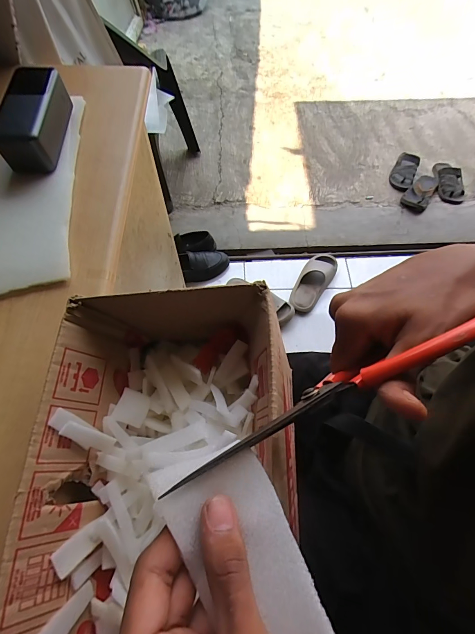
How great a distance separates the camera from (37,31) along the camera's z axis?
48.2 centimetres

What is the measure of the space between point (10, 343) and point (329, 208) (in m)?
1.333

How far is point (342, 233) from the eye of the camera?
1.313 meters

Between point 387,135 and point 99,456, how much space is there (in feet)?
6.366

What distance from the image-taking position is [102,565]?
23.9cm

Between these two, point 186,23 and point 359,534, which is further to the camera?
point 186,23

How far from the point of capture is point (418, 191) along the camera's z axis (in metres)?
1.403

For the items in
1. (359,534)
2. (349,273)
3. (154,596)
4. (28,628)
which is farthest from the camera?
(349,273)

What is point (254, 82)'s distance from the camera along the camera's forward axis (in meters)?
1.819

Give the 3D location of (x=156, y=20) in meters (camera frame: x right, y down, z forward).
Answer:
(-0.511, -1.882, 2.038)

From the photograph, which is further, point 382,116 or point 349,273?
point 382,116

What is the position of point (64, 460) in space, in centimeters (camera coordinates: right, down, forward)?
(-13.0, 10.7, 24.5)

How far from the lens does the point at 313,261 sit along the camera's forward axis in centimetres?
119.3

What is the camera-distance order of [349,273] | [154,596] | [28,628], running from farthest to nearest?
[349,273] > [28,628] > [154,596]

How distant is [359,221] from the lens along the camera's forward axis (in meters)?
1.343

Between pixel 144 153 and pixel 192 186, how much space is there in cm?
89.8

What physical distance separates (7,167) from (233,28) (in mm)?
2361

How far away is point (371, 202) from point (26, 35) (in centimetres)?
129.5

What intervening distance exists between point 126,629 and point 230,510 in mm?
58

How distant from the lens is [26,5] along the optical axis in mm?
457

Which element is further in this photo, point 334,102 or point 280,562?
point 334,102

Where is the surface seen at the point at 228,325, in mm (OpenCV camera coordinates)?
(-9, 8, 296)

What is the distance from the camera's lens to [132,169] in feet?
1.351
